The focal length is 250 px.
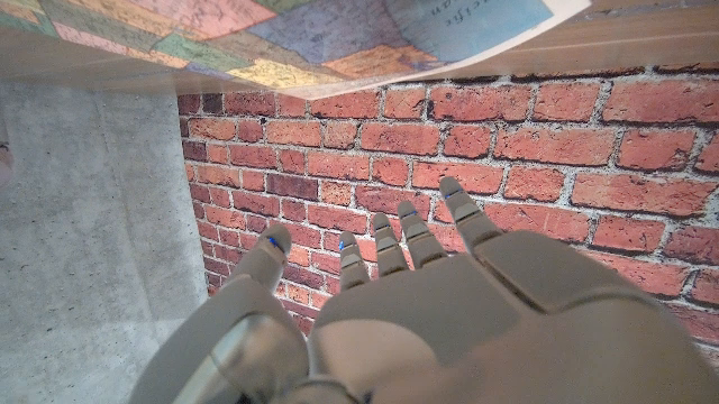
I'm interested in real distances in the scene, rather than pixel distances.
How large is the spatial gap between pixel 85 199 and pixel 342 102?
775 mm

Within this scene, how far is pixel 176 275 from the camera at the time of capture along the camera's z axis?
981mm

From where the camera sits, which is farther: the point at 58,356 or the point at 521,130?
the point at 58,356

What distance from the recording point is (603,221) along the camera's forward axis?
0.46 meters

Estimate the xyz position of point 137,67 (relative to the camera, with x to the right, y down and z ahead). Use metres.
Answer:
(-0.363, -0.216, 0.419)

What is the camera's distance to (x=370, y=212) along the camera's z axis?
63.7 centimetres

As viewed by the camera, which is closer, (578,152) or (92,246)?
(578,152)

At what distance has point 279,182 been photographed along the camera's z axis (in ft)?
2.39

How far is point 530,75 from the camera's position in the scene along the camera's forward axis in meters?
0.44

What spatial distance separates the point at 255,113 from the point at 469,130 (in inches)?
21.76

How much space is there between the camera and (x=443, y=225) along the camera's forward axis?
0.57m

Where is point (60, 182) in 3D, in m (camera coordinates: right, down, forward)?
(-0.777, -0.063, 0.661)

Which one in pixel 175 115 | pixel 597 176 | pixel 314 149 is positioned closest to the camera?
pixel 597 176

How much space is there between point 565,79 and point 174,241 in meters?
1.22

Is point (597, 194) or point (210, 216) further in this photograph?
point (210, 216)

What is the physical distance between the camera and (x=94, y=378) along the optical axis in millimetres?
797

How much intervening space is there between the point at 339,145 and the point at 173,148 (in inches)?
26.65

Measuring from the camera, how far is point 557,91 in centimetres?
43.6

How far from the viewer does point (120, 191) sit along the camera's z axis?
0.78m

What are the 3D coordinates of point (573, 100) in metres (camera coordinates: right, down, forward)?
(0.378, -0.171, 0.431)

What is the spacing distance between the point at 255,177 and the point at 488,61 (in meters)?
0.65

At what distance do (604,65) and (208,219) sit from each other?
3.520 feet

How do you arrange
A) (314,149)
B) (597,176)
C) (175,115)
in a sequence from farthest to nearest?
(175,115) > (314,149) > (597,176)
